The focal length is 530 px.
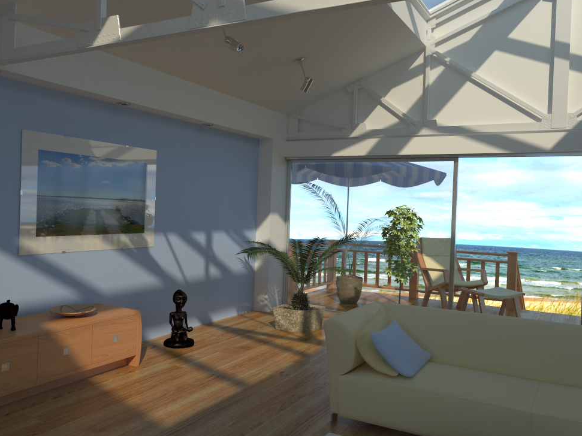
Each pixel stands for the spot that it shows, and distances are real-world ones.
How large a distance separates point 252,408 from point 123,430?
0.83 m

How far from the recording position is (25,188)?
3.95 m

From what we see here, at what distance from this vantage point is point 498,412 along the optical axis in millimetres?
2821

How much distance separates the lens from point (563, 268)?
1136cm

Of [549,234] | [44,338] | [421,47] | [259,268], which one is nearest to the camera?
[44,338]

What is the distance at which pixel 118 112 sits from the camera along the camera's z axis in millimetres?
4728

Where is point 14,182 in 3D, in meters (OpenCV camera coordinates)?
(-2.03, -0.26, 3.88)

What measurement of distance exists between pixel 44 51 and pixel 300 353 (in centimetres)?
323

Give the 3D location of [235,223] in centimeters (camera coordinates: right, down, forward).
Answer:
(-67, 6, 640)

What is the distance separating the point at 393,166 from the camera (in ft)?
20.9

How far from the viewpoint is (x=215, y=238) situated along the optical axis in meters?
6.06

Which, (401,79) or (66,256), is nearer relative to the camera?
(66,256)

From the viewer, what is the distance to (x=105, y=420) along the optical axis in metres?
3.24

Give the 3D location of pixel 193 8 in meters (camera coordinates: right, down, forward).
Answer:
(-0.50, -1.08, 2.74)

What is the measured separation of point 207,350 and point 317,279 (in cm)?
231

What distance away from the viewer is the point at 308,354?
4859mm

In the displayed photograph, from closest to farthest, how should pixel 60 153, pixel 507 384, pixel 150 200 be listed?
1. pixel 507 384
2. pixel 60 153
3. pixel 150 200

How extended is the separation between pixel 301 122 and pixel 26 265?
3.99m

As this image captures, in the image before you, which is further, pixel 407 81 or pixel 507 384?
pixel 407 81

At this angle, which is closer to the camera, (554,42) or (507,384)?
(507,384)

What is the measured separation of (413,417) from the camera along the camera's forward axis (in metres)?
3.02

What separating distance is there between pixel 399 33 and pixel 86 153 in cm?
339

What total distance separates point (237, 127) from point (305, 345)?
99.4 inches
